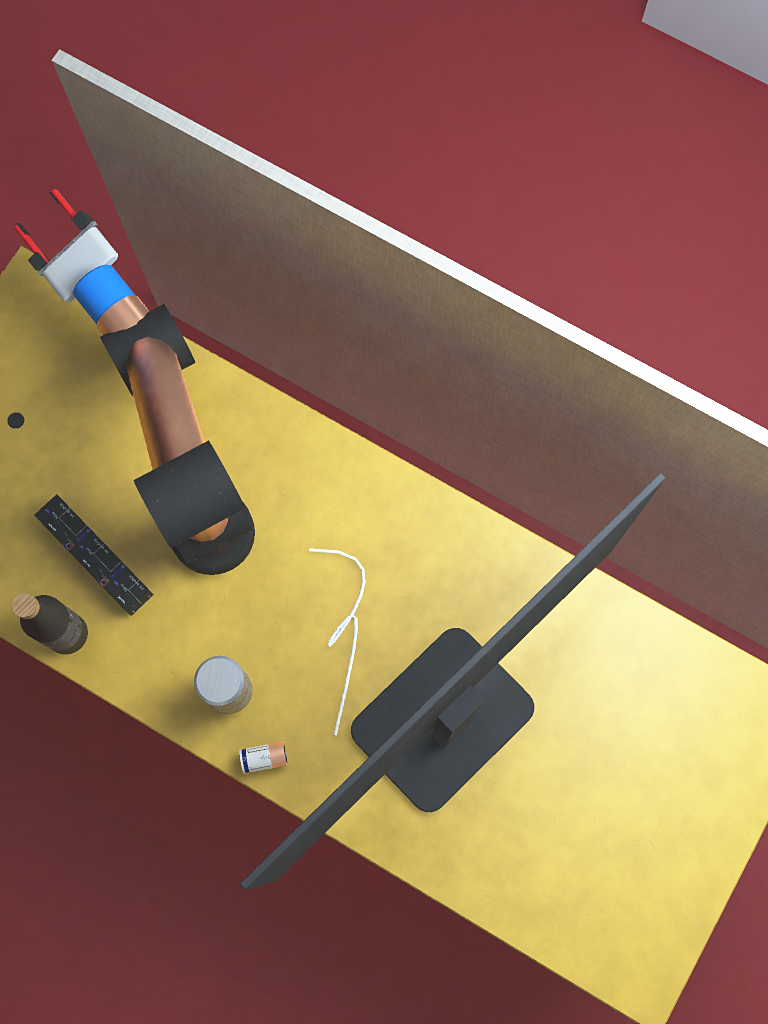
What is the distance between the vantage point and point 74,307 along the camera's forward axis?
2.054 metres

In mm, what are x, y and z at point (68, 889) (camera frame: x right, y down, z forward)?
(-577, 690, 2503)

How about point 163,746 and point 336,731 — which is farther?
point 163,746

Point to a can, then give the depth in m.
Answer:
(223, 684), 1.796 m

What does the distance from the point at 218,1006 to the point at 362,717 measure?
2.830 ft

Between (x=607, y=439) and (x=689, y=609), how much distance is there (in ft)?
2.237

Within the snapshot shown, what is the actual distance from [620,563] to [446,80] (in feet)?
3.590

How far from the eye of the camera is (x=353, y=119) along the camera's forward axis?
2.872m

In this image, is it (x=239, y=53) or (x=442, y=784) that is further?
(x=239, y=53)

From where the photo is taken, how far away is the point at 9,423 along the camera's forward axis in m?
2.009

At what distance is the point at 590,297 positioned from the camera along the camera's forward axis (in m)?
2.774

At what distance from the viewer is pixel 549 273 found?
278.7 centimetres

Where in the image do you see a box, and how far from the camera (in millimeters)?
(94, 555), 1925 millimeters

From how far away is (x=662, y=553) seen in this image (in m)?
2.421

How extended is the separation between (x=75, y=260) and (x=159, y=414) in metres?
0.341

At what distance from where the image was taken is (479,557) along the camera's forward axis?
77.12 inches

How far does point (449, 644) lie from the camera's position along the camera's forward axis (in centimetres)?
191.9

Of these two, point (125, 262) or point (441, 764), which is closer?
point (441, 764)

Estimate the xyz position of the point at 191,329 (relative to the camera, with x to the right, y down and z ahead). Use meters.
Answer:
(-0.388, -0.368, 2.762)
